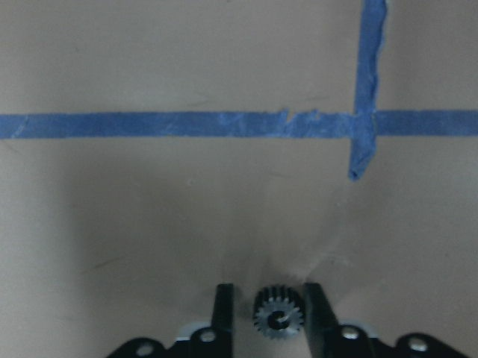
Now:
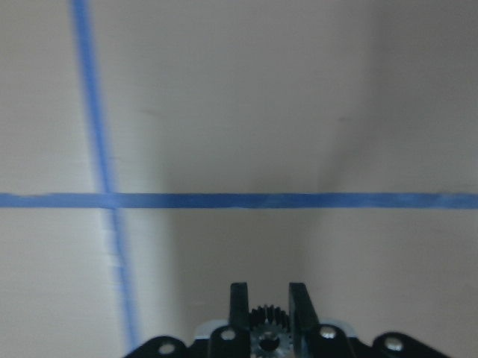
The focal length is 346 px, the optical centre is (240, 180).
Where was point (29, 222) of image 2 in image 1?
out of view
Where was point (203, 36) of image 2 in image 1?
out of view
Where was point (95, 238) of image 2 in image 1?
out of view
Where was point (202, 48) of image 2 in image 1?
out of view
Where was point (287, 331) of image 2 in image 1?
on the gripper
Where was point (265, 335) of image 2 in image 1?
moved
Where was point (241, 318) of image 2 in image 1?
on the gripper
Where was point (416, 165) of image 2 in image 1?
[252, 66]
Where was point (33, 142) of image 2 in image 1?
out of view
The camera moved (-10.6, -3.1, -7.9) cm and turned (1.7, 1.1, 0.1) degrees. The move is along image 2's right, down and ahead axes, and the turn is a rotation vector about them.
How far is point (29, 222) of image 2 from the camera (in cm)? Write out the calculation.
Same point in image 1: out of view, so can't triangulate
Estimated depth ≈ 22.8 cm
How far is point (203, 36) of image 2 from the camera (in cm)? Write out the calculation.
Same point in image 1: out of view, so can't triangulate
Estimated depth ≈ 19.9 cm
